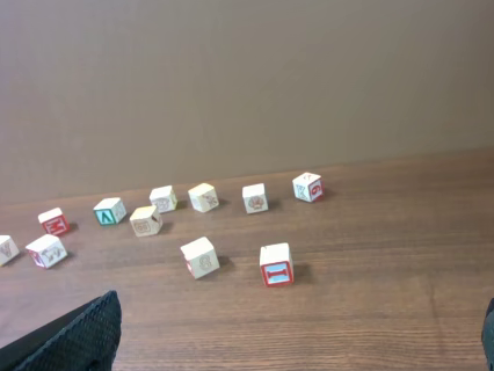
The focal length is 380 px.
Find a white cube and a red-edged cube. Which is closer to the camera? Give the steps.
White cube: at (198, 253), depth: about 40.9 cm
Red-edged cube: at (52, 219), depth: about 55.5 cm
Compare the depths: 40.9 < 55.5
Answer: white cube
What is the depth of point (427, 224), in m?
0.440
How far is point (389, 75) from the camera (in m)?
0.569
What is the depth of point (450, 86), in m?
0.570
